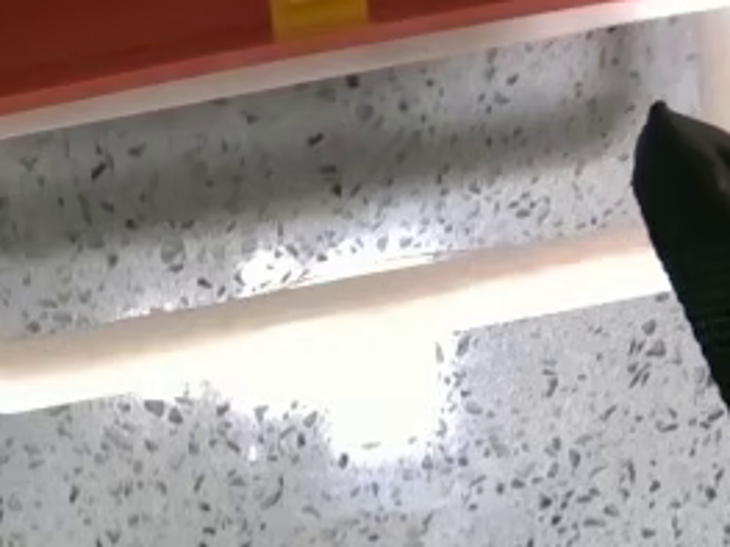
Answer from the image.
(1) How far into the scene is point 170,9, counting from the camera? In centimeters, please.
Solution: About 15.1 centimeters from the camera.
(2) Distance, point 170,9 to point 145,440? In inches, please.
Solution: I'd say 3.8 inches.
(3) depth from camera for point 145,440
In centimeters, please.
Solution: Estimated at 20.0 centimeters.
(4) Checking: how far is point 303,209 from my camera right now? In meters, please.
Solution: That's 0.190 meters.
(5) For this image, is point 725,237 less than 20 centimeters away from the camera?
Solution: yes
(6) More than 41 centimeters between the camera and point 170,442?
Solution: no
